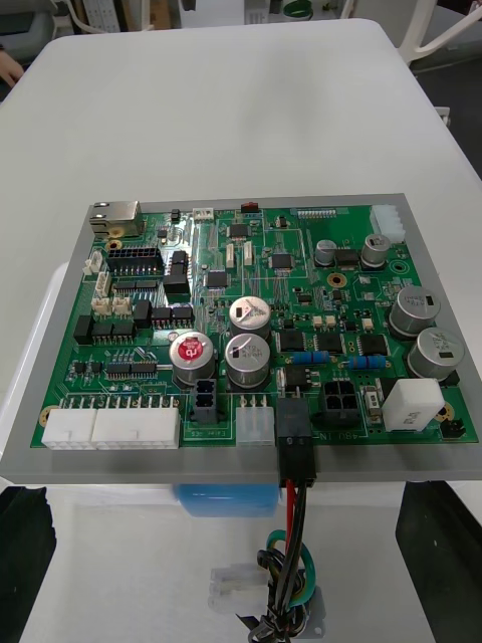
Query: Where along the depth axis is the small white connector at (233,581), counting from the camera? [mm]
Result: 141 mm, roughly.
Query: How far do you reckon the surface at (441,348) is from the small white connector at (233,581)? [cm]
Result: roughly 11.6 cm
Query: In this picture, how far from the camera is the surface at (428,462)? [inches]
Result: Close to 5.6 in.
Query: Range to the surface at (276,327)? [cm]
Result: Its depth is about 18.2 cm.
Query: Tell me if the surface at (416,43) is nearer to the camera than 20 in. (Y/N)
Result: N
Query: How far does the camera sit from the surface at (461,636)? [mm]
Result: Its depth is about 77 mm.
